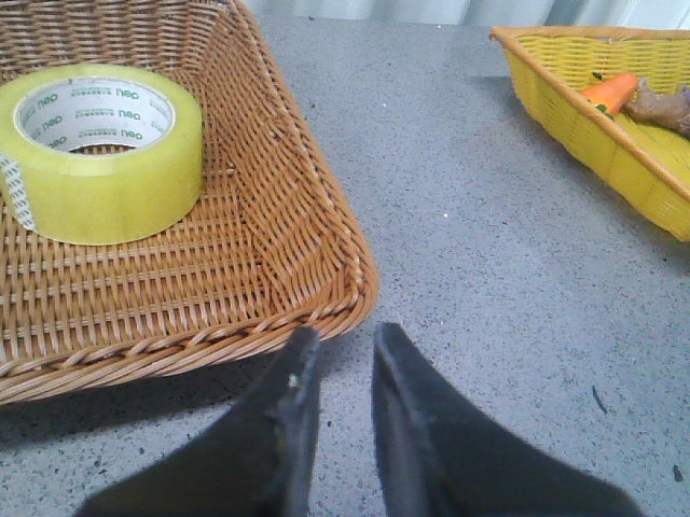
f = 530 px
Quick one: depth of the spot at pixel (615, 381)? 312 mm.
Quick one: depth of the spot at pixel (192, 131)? 298 mm.
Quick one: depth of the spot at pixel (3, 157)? 258 mm.
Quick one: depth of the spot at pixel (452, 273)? 351 mm.
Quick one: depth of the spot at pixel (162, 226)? 303 mm.
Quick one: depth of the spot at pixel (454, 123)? 494 mm.
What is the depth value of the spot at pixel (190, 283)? 284 mm or so.
